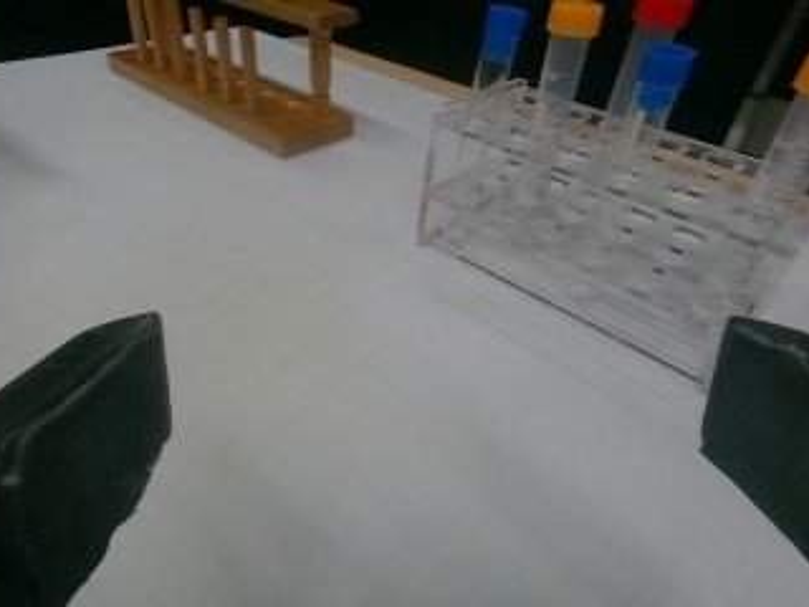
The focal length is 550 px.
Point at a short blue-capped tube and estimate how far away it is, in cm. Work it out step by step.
Position in the image: (668, 59)
Opposite edges: (641, 70), (684, 85)
Span in the image = sqrt((684 - 641)^2 + (85 - 70)^2) = 46 px
Real span ≈ 1.5 cm
Depth = focal length * real span / span in the image = 550 * 1.5 / 46 = 17.9 cm
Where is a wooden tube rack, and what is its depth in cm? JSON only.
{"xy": [286, 120], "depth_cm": 38.3}
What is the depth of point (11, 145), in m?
0.356
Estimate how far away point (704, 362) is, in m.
0.237
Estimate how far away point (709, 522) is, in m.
0.177
